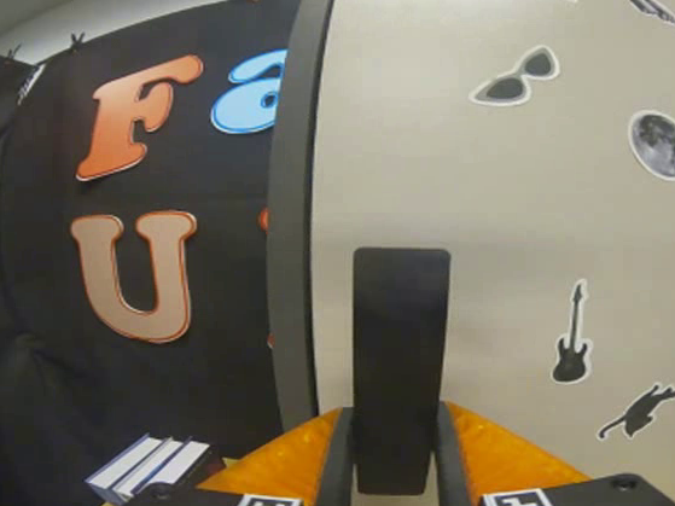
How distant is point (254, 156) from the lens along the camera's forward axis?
71.8 centimetres

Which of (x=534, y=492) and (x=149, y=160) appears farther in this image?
(x=149, y=160)

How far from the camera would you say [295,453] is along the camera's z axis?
0.352 feet

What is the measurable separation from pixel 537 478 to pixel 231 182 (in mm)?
730

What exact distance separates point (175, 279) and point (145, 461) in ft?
1.372

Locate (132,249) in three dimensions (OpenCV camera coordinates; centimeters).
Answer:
(-43.3, -1.5, 75.5)

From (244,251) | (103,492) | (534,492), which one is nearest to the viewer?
(534,492)

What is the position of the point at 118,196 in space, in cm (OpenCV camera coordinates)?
(-47.5, -14.5, 75.6)

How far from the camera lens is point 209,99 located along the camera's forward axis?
736 millimetres

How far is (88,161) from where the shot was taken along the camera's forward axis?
0.767m

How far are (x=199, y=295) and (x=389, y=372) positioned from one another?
0.676m

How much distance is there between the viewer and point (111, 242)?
76.1 centimetres

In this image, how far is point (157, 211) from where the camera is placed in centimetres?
74.4

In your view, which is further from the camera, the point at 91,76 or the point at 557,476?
the point at 91,76

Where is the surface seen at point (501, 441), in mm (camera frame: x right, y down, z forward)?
(50, 68, 103)

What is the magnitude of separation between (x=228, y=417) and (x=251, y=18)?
1001 millimetres

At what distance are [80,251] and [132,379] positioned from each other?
13.78 inches

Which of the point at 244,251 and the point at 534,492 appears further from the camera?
the point at 244,251

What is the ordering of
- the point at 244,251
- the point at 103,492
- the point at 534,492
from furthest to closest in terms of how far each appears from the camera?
the point at 244,251 → the point at 103,492 → the point at 534,492

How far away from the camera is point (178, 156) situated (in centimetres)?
73.9

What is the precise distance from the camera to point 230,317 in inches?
28.93

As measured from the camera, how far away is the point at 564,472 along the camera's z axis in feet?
0.254

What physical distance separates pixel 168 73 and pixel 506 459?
955mm
